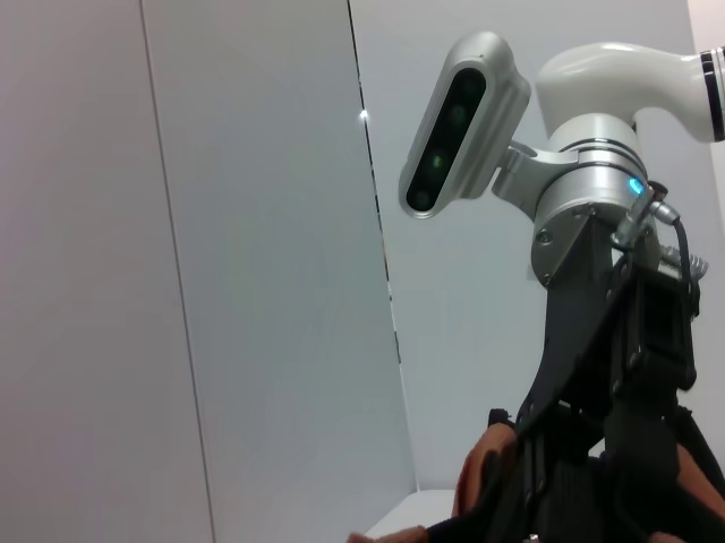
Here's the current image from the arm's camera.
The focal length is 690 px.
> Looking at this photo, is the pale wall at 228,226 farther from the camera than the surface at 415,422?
nope
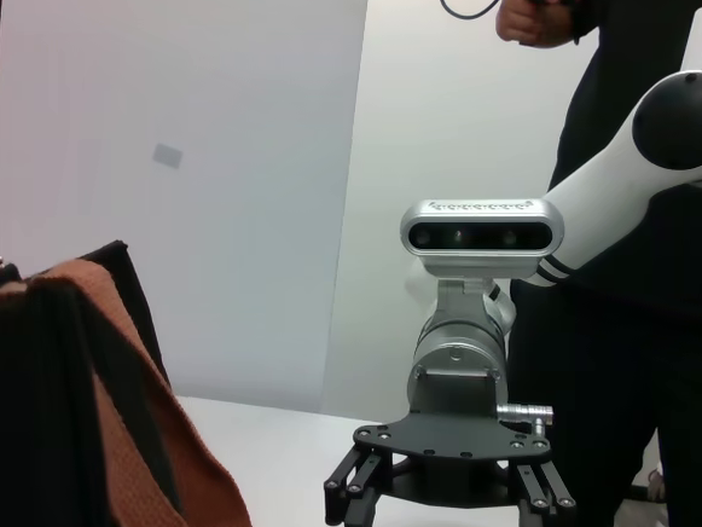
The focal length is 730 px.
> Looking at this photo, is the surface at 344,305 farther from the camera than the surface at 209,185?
yep
